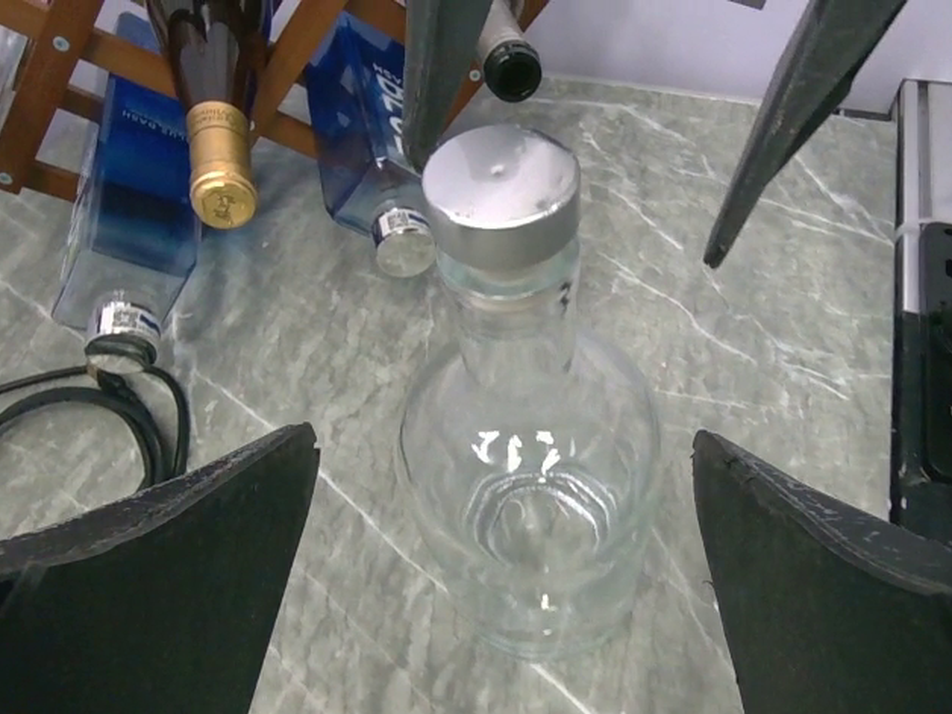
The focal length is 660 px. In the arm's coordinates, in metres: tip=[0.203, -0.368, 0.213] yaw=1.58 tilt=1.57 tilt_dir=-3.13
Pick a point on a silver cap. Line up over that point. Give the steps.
Silver cap: at (501, 173)
Spot straight below the gripper: (545, 672)
Error right in the picture ≈ 0.003 m
Error up in the picture ≈ 0.034 m
Picture right, in the arm's axes = (cos(yaw), sin(yaw)) = (cos(1.58), sin(1.58)) = (-0.009, 1.000)
Picture up, in the arm's axes = (-sin(yaw), cos(yaw)) = (-1.000, -0.009)
Move = error right · picture right + error up · picture up = 0.003 · (-0.009, 1.000) + 0.034 · (-1.000, -0.009) = (-0.034, 0.003) m
Target = tip + move = (0.203, -0.368) + (-0.034, 0.003) = (0.169, -0.365) m
Distance to move = √((-0.034)² + 0.003²) = 0.034 m
Already lined up (within 0.02 m)? 0.034 ≥ 0.02, so no
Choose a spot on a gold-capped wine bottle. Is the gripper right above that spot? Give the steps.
Gold-capped wine bottle: at (211, 31)
Spot straight below the gripper: (545, 672)
Error right in the picture ≈ -0.175 m
Error up in the picture ≈ 0.292 m
Picture right, in the arm's axes = (cos(yaw), sin(yaw)) = (cos(1.58), sin(1.58)) = (-0.009, 1.000)
Picture up, in the arm's axes = (-sin(yaw), cos(yaw)) = (-1.000, -0.009)
Move = error right · picture right + error up · picture up = -0.175 · (-0.009, 1.000) + 0.292 · (-1.000, -0.009) = (-0.290, -0.178) m
Target = tip + move = (0.203, -0.368) + (-0.290, -0.178) = (-0.087, -0.546) m
Distance to move = √((-0.290)² + (-0.178)²) = 0.340 m
Lined up (within 0.02 m)? 0.340 ≥ 0.02, so no
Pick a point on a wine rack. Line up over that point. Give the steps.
Wine rack: at (46, 79)
Spot straight below the gripper: (545, 672)
Error right in the picture ≈ -0.279 m
Error up in the picture ≈ 0.283 m
Picture right, in the arm's axes = (cos(yaw), sin(yaw)) = (cos(1.58), sin(1.58)) = (-0.009, 1.000)
Picture up, in the arm's axes = (-sin(yaw), cos(yaw)) = (-1.000, -0.009)
Move = error right · picture right + error up · picture up = -0.279 · (-0.009, 1.000) + 0.283 · (-1.000, -0.009) = (-0.280, -0.282) m
Target = tip + move = (0.203, -0.368) + (-0.280, -0.282) = (-0.077, -0.650) m
Distance to move = √((-0.280)² + (-0.282)²) = 0.397 m
Already lined up (within 0.02 m)? 0.397 ≥ 0.02, so no
